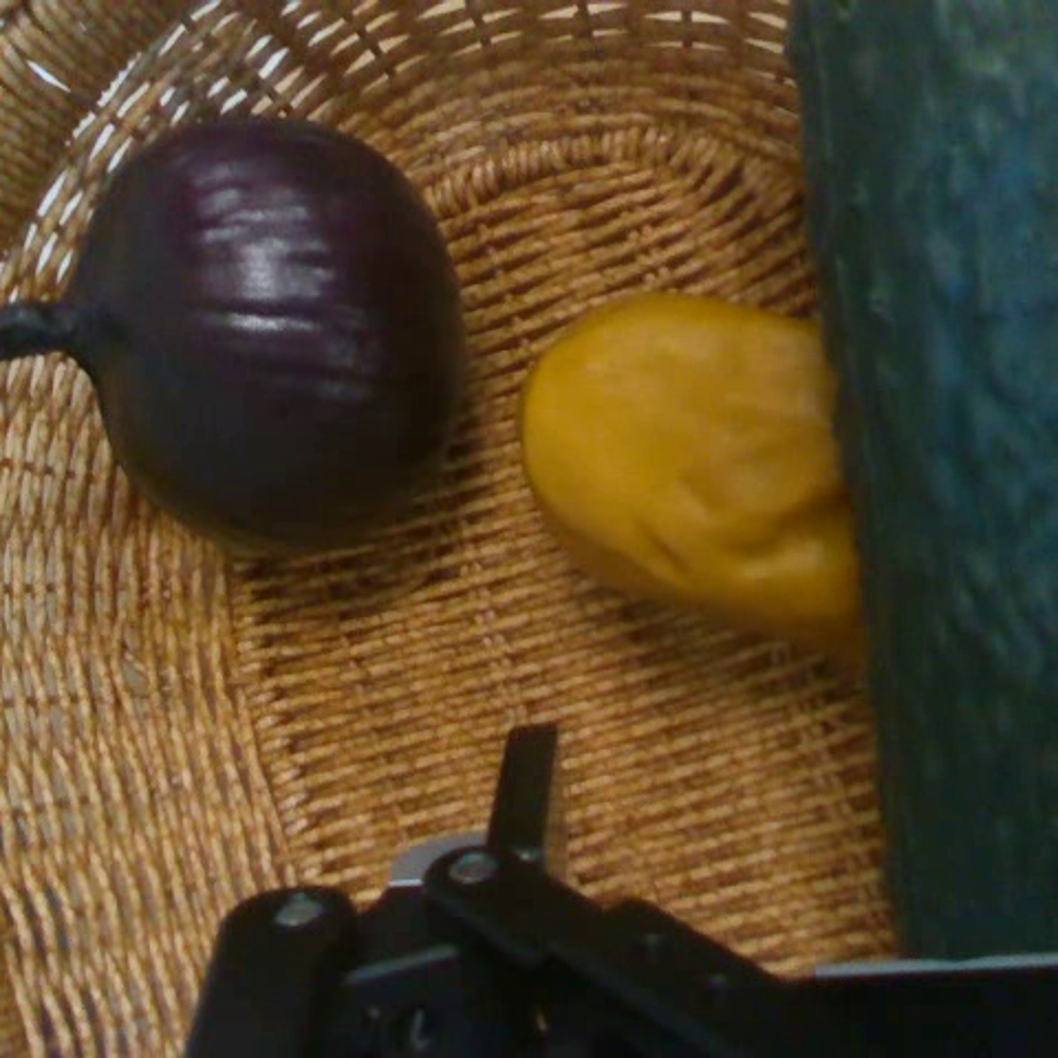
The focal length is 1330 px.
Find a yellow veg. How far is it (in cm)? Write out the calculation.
Location: (682, 474)
Edge pixels: (691, 296), (691, 607)
Span in the image = 607 − 296 = 311 px
True span ≈ 5.1 cm
Depth = focal length × true span / span in the image = 1330 × 5.1 / 311 = 21.8 cm
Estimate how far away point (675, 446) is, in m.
0.21
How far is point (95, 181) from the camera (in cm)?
27.2
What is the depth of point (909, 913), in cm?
18.5
